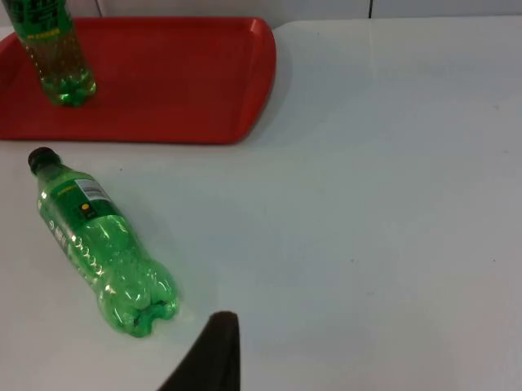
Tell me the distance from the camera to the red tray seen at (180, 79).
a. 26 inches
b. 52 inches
a

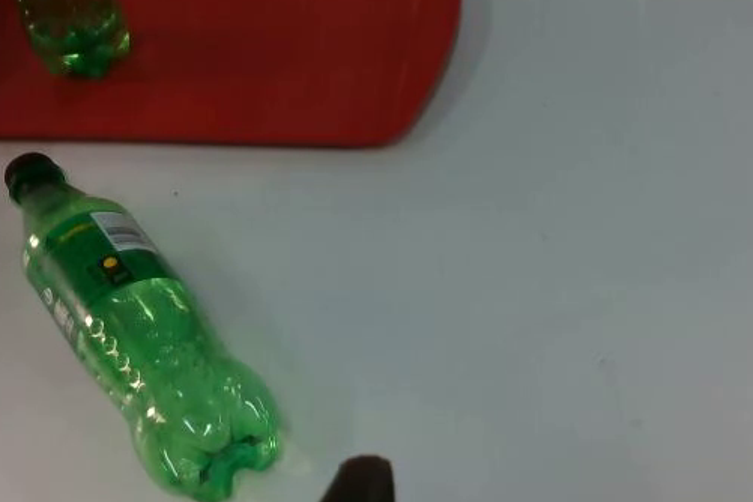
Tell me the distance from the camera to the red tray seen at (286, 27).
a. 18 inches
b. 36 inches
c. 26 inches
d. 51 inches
c

